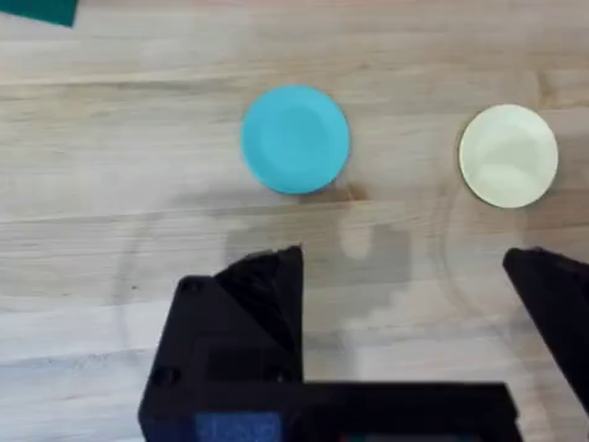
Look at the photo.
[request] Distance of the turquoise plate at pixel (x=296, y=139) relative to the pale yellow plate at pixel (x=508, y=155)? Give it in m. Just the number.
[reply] 0.239
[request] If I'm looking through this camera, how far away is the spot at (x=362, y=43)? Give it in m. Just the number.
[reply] 0.489
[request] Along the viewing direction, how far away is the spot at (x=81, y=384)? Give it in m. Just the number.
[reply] 0.454
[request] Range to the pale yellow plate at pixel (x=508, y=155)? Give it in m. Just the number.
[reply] 0.496
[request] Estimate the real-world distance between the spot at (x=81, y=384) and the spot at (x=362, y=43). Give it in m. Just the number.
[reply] 0.463
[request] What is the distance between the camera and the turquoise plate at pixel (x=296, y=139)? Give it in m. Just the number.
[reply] 0.475
